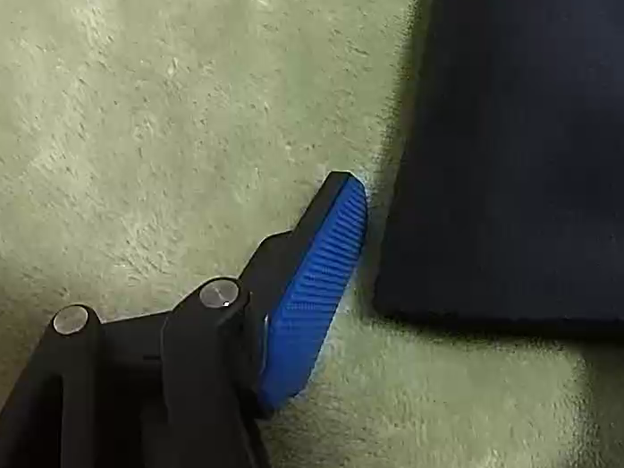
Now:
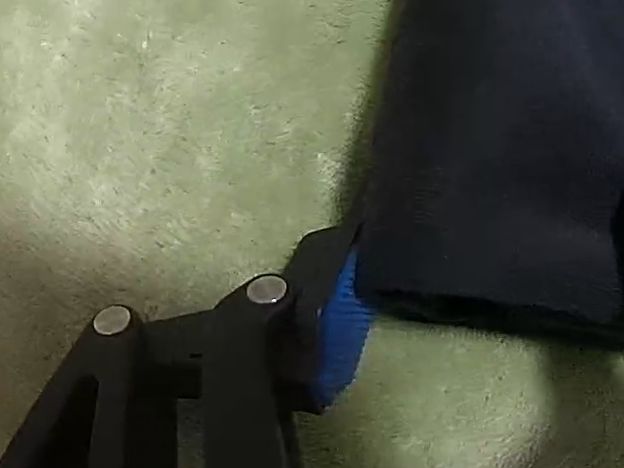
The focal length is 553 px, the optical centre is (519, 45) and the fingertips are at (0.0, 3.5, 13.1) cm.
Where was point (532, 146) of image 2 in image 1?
[572, 157]
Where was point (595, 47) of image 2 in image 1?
[615, 59]
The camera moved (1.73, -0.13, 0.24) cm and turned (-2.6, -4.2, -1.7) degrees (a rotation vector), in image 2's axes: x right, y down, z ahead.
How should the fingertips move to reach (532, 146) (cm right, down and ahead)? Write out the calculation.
Match in image 1: (572, 157)
Lens distortion: small
Without the rotation = (572, 157) rotated by (2.6, 4.2, 1.7) degrees = (610, 134)
Shift in x = 610 - 532 = 78 px
Pixels from centre = 610 - 519 = 91 px
Depth = (focal length · move right - pixels from centre · move ahead) / shift = (553 · 1.73 - 91 · 0.24) / 78 = (956.69 - 21.84) / 78 = 934.85 / 78 = 12.0 cm
Right of the camera = (x - centre x) · depth / focal length = (532 - 519) · 12.0 / 553 = 0.3 cm
Down from the camera = (y - centre y) · depth / focal length = (146 - 45) · 12.0 / 553 = 2.2 cm
From the fingertips = (right, down, depth) - fingertips = (0.3, 2.2, 12.0) - (0.0, 3.5, 13.1) = (0.3, -1.3, -1.1) cm
Between the fingers? maybe
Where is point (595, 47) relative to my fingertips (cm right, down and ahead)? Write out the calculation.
Match in image 1: (615, 59)
Lens distortion: small
Without the rotation = (615, 59) rotated by (2.6, 4.2, 1.7) degrees = (657, 37)
Shift in x = 657 - 595 = 62 px
Pixels from centre = 657 - 519 = 138 px
Depth = (focal length · move right - pixels from centre · move ahead) / shift = (553 · 1.73 - 138 · 0.24) / 62 = (956.69 - 33.12) / 62 = 923.57 / 62 = 14.9 cm
Right of the camera = (x - centre x) · depth / focal length = (595 - 519) · 14.9 / 553 = 2.0 cm
Down from the camera = (y - centre y) · depth / focal length = (47 - 45) · 14.9 / 553 = 0.1 cm
From the fingertips = (right, down, depth) - fingertips = (2.0, 0.1, 14.9) - (0.0, 3.5, 13.1) = (2.0, -3.4, 1.8) cm
Between the fingers? no
